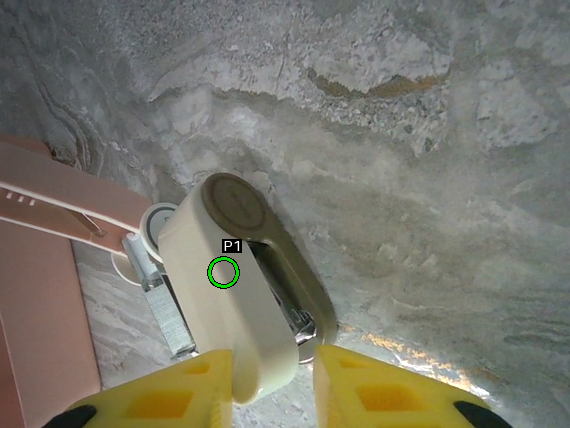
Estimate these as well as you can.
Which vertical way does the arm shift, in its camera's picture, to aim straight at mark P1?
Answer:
up
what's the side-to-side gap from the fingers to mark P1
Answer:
14 mm left
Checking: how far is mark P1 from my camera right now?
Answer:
approx. 98 mm
